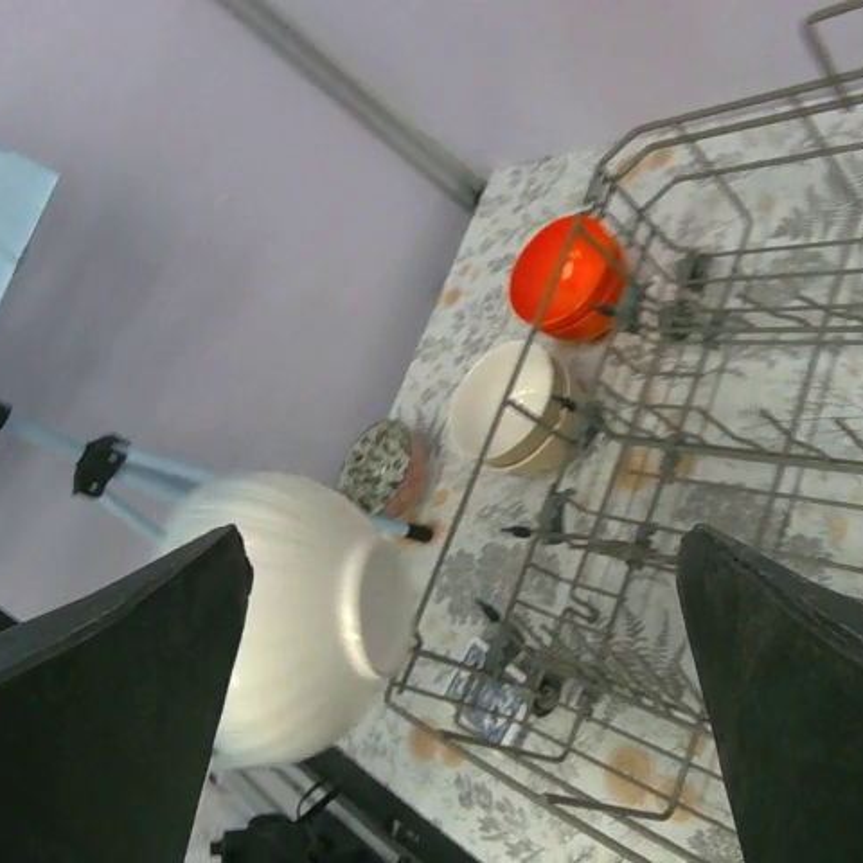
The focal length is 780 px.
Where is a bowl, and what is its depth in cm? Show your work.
Position in the image: (572, 238)
Edges: (550, 333), (587, 217)
Span in the image = √((587 − 550)² + (333 − 217)²) = 122 px
Real span ≈ 11.1 cm
Distance from the camera = focal length × real span / span in the image = 780 × 11.1 / 122 = 71.0 cm
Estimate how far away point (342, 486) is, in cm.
85.7
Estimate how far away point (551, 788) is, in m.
0.59
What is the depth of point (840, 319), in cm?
58.2
